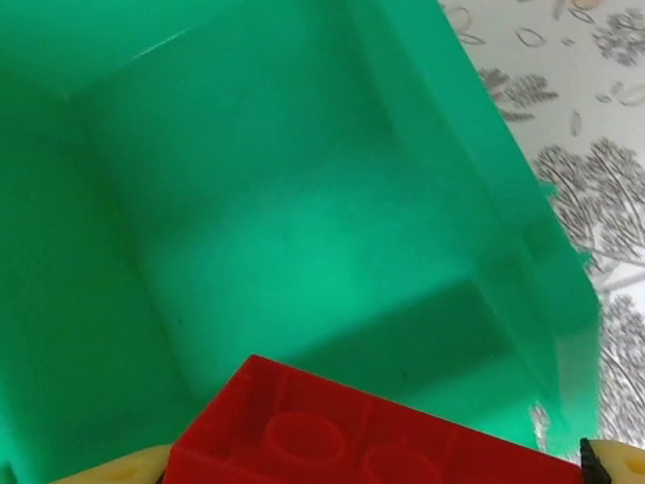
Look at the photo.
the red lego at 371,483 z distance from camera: 0.071 m.
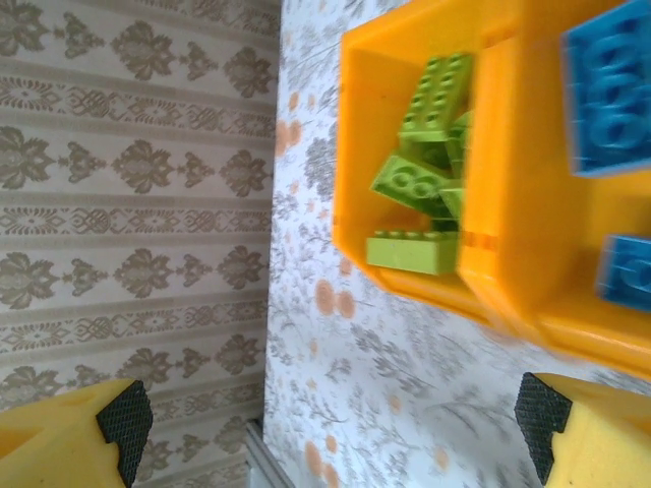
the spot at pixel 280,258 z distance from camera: 0.532 m.
